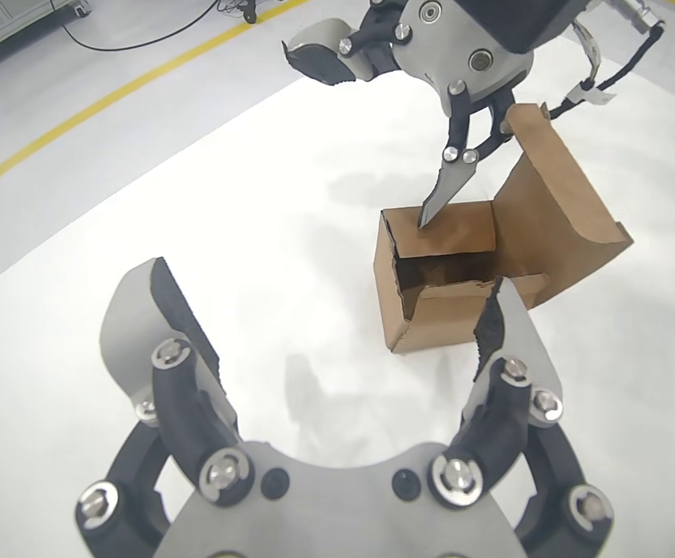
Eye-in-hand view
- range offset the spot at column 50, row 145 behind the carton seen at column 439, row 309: 118.5 cm
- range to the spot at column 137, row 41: 169.5 cm
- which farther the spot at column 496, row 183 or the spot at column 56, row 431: the spot at column 496, row 183
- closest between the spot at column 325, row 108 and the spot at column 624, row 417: the spot at column 624, row 417
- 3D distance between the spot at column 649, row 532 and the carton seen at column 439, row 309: 22.4 cm
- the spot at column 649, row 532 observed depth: 18.6 cm
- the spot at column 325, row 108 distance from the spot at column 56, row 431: 40.7 cm
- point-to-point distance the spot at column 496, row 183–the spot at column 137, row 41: 233.5 cm
